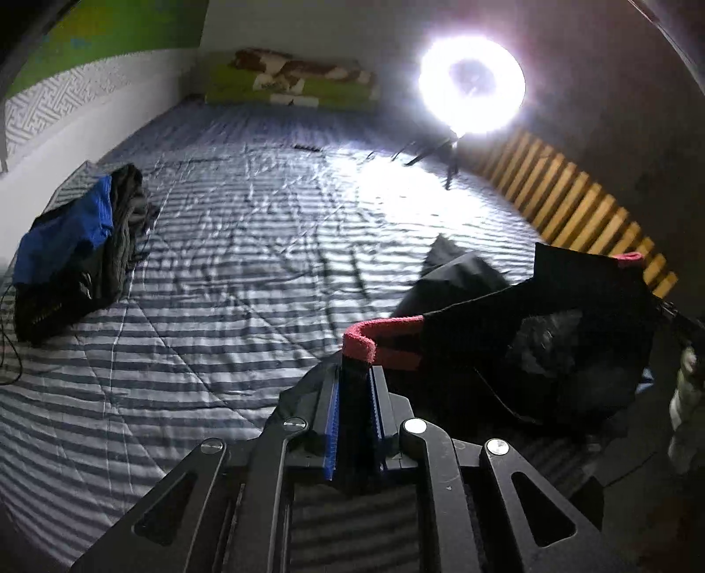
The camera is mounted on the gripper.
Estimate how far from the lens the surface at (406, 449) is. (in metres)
0.070 m
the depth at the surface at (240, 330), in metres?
0.302 m
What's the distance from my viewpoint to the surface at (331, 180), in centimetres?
57.1 cm
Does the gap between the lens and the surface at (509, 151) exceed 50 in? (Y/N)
N
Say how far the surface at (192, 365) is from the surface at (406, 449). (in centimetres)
27.5 cm
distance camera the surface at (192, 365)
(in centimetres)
26.1 cm
